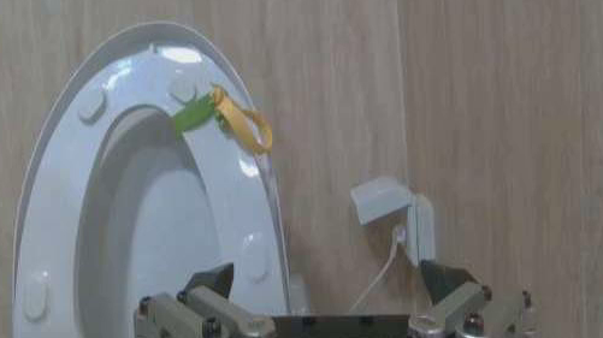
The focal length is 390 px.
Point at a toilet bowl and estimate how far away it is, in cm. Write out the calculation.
Location: (132, 208)
Endpoints: (16, 234), (279, 224)
Size in the image = sqrt((279 - 16)^2 + (234 - 224)^2) = 263 px
Physical size ≈ 37.8 cm
Depth = focal length * physical size / size in the image = 390 * 37.8 / 263 = 56.1 cm
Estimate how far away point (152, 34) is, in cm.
62.1
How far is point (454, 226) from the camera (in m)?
0.685
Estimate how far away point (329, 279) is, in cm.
93.0
